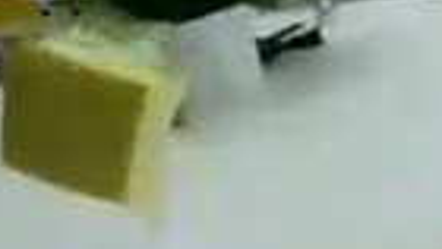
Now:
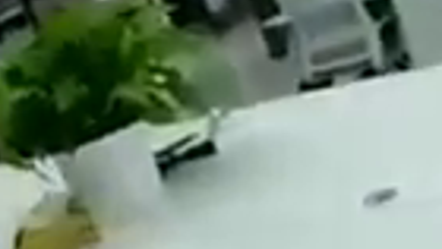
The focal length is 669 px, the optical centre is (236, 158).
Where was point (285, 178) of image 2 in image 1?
[390, 78]
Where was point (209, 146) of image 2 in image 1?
[315, 37]
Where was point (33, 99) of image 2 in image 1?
out of view
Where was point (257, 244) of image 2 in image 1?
[351, 146]
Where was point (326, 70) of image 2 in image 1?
out of view
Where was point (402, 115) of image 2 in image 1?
out of view
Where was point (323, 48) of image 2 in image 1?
out of view
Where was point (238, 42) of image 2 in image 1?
out of view
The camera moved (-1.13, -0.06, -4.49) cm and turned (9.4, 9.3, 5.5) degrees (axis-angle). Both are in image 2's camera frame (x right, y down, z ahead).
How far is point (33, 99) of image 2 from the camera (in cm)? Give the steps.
Match in image 1: out of view, so can't triangulate
Estimated depth ~ 91.8 cm
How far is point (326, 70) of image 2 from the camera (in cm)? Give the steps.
Match in image 1: out of view, so can't triangulate
Estimated depth ~ 378.5 cm
